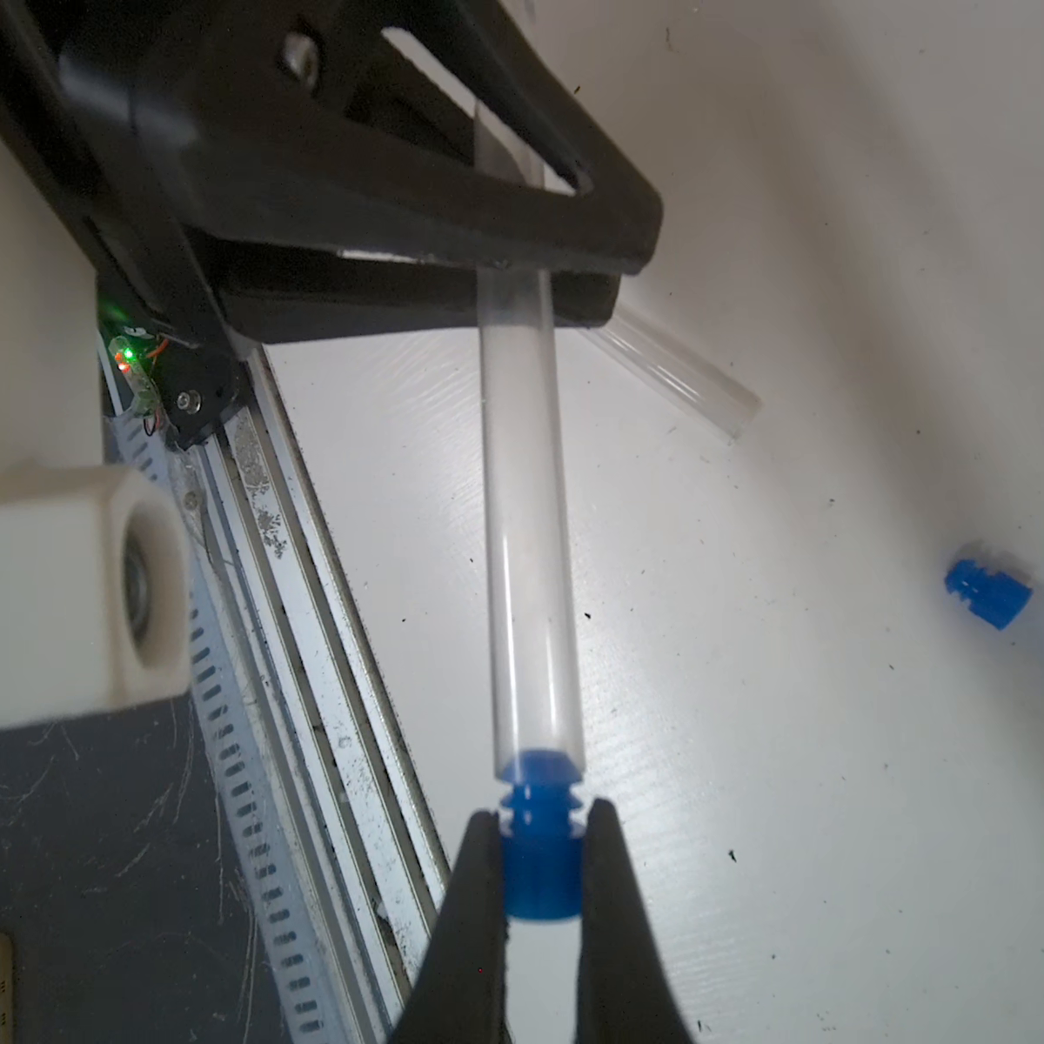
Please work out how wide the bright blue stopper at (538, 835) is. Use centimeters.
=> 1.2 centimeters.
